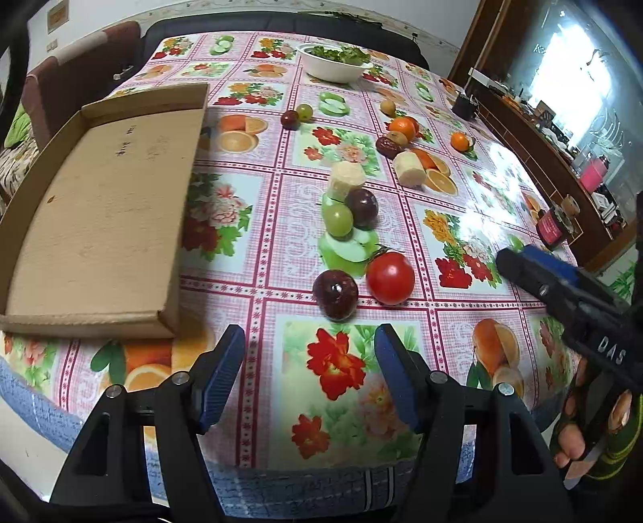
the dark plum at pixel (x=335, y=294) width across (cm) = 2.6
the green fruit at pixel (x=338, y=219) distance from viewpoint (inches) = 7.0
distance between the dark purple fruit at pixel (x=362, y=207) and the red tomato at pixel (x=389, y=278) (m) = 0.063
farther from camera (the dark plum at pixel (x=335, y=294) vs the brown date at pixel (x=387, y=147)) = brown date
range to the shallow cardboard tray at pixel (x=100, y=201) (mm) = 142
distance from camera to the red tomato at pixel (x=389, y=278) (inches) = 5.8
